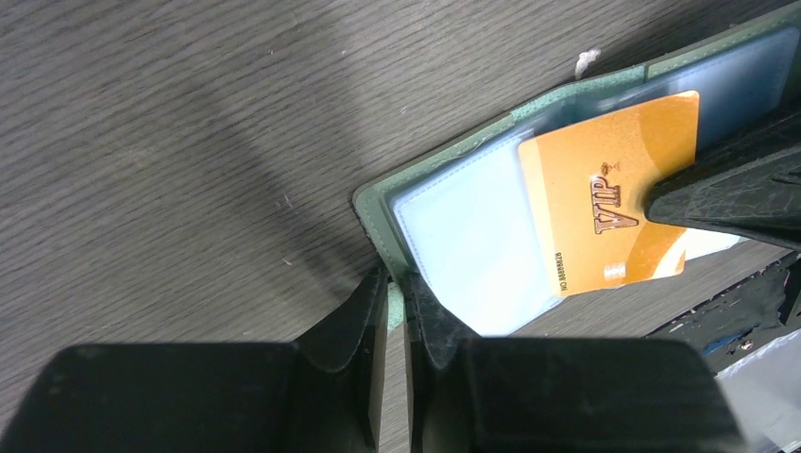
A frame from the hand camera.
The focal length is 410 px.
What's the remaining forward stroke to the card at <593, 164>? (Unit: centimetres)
2.6 cm.

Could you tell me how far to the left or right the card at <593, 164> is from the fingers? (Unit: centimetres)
Right 7.1 cm.

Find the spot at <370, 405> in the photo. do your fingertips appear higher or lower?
Higher.

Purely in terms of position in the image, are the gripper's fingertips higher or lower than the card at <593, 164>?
Lower.

